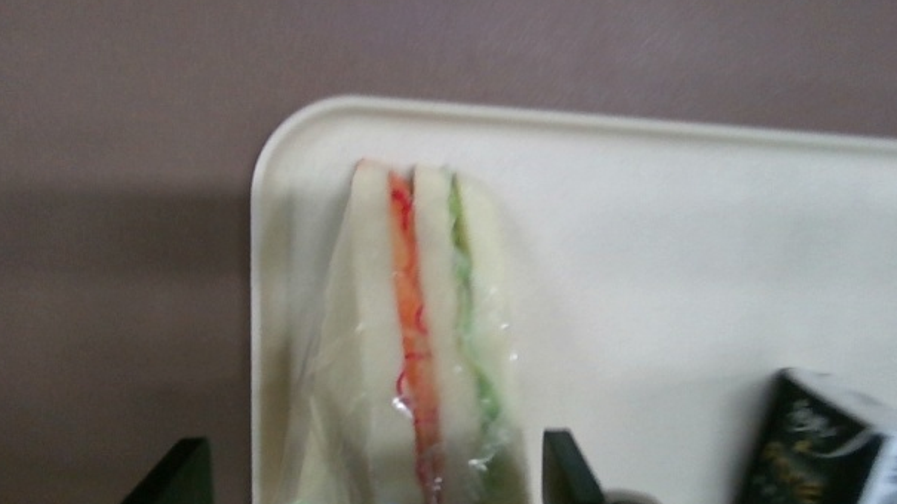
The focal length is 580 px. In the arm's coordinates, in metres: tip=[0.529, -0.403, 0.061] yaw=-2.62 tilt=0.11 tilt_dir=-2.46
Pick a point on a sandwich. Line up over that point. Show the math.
Sandwich: pixel (429, 374)
Spot straight below the gripper: (418, 433)
Error right in the picture ≈ 0.004 m
Error up in the picture ≈ 0.017 m
Picture right, in the arm's axes = (cos(yaw), sin(yaw)) = (cos(-2.62), sin(-2.62)) = (-0.867, -0.498)
Picture up, in the arm's axes = (-sin(yaw), cos(yaw)) = (0.498, -0.867)
Move = error right * picture right + error up * picture up = 0.004 * (-0.867, -0.498) + 0.017 * (0.498, -0.867) = (0.005, -0.017) m
New position = tip + move = (0.529, -0.403) + (0.005, -0.017) = (0.534, -0.420) m
Length of the move = sqrt(0.005^2 + (-0.017)^2) = 0.018 m
Lined up before moving (within 0.02 m)? 0.018 < 0.02, so yes
